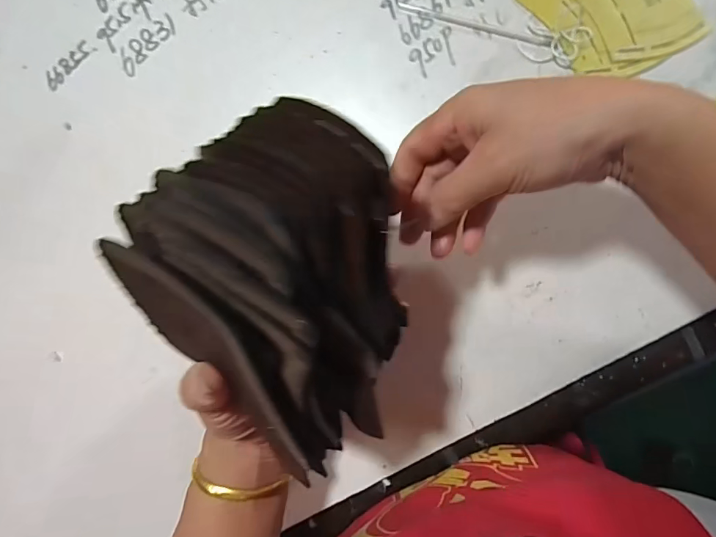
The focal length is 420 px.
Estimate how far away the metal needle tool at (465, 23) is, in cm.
33.4
